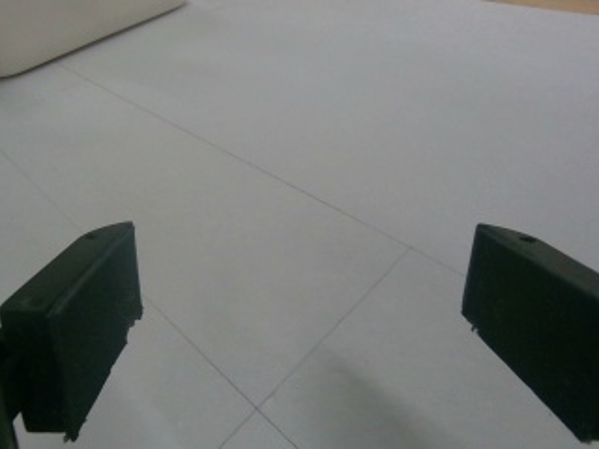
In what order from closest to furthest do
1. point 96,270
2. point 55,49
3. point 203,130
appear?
point 96,270 < point 203,130 < point 55,49

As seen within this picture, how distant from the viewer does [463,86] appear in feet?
0.91

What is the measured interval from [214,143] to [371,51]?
0.526ft

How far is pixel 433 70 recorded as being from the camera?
0.30m

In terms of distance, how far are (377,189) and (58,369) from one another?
0.17 m

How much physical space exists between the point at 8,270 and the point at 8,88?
22.6 centimetres

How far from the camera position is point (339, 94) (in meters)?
0.28

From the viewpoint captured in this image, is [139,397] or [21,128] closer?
[139,397]

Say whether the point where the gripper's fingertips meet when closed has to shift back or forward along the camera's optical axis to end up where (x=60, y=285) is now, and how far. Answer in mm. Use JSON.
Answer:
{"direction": "back", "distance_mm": 47}

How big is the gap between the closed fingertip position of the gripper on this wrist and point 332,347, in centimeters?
5.5

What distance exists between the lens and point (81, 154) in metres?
0.25

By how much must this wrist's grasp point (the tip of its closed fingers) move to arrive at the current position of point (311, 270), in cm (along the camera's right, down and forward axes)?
(0.6, 1.3, 6.2)

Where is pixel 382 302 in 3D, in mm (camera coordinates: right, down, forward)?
(32, 30, 163)

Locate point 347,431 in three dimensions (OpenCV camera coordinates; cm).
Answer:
(1.5, 6.5, 12.9)

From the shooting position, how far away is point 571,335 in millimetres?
71

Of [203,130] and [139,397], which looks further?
[203,130]

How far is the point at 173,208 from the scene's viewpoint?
207 mm

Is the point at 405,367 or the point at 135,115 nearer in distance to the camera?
the point at 405,367

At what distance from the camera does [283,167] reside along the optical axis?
227 millimetres

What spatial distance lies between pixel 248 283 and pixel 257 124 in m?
0.13

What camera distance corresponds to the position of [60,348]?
0.06m

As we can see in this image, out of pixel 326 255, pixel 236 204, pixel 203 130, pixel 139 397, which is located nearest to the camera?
pixel 139 397

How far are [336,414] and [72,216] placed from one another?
16.6cm

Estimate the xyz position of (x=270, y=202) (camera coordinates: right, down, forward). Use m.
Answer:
(-0.015, -0.011, 0.206)

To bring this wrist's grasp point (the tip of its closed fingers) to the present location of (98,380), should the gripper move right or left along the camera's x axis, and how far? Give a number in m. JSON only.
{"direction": "left", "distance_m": 0.037}

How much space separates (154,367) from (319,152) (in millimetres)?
145

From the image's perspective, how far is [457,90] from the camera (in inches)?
10.84
